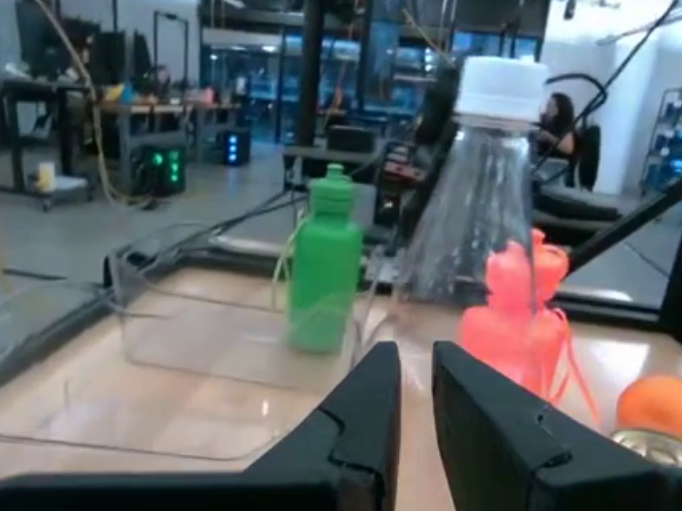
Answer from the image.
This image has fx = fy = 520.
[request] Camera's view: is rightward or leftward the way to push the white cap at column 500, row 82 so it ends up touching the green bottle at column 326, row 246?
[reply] leftward
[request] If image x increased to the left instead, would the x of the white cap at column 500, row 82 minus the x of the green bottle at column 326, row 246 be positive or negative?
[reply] negative
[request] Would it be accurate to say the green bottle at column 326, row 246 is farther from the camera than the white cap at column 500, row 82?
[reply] yes
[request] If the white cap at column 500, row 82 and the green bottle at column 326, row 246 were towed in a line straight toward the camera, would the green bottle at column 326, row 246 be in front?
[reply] no
